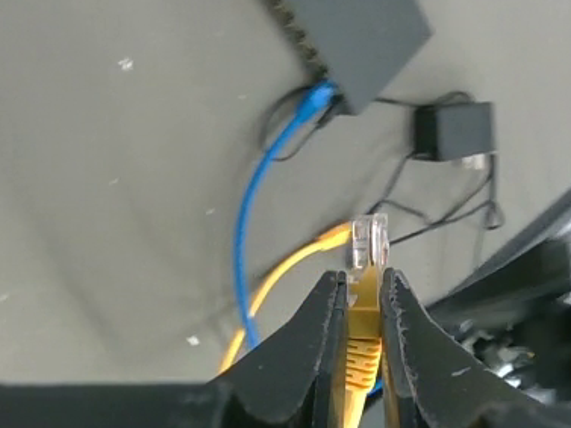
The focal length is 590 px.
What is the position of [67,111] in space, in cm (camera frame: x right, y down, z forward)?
(-12.2, -5.8, 35.1)

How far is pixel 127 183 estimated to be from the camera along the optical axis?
14.81 inches

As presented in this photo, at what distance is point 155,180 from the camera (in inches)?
15.16

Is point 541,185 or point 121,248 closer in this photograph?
point 121,248

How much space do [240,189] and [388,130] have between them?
5.55 inches

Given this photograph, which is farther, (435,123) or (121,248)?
(435,123)

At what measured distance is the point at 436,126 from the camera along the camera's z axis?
0.469 meters

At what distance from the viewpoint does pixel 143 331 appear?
1.304 feet

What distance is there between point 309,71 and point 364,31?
0.049 metres

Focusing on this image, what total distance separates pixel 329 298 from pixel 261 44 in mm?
315

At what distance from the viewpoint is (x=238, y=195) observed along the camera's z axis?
0.418 m

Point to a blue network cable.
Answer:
(249, 200)

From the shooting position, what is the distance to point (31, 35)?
33.4 centimetres

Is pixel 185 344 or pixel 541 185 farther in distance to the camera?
pixel 541 185

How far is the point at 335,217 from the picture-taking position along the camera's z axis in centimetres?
46.6

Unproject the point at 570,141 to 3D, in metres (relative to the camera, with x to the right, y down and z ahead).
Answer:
(0.315, -0.081, 0.621)

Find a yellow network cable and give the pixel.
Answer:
[349,359]

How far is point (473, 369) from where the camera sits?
0.082 m

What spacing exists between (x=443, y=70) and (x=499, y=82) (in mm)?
78
